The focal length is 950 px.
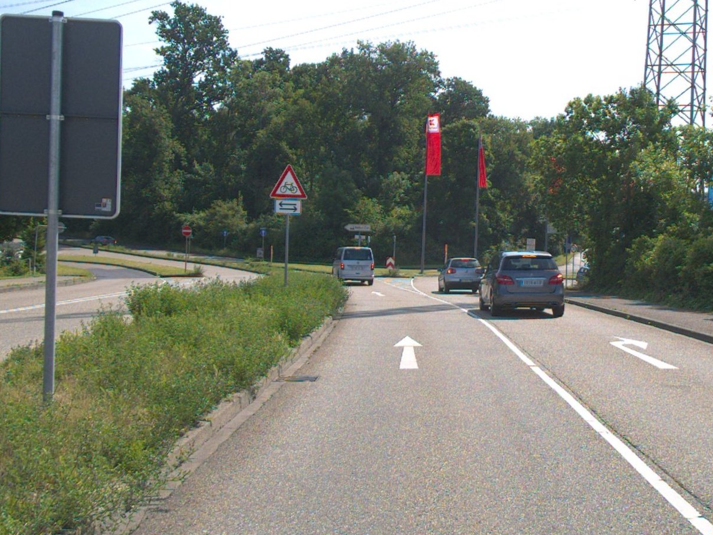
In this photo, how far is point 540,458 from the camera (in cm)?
750

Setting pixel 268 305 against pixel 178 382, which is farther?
pixel 268 305

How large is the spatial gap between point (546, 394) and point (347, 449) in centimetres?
362

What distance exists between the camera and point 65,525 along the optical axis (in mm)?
4313

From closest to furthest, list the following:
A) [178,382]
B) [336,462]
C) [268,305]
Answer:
[336,462] → [178,382] → [268,305]

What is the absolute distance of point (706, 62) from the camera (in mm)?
44379

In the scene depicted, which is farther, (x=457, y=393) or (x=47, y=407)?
(x=457, y=393)

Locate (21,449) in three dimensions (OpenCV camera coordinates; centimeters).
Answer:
(-208, 108, 617)

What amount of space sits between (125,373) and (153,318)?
3258 millimetres

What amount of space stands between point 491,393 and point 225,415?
3.50m

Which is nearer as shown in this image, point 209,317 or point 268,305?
point 209,317

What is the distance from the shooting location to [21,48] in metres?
6.88

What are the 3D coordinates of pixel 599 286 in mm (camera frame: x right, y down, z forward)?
(10002, 752, 38610)

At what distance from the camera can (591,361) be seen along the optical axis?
551 inches

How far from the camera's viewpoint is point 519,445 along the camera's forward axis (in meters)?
8.04

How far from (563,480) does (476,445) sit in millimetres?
1374

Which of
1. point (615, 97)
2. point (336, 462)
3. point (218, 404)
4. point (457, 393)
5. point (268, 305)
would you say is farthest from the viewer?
point (615, 97)

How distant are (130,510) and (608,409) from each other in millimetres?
5736

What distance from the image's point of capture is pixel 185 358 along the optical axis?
33.4 feet

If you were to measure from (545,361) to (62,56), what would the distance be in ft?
30.4

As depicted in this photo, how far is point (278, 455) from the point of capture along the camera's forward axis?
304 inches

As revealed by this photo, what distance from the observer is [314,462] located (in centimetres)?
752

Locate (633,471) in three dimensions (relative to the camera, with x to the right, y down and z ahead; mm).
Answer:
(2061, 1449, 6991)
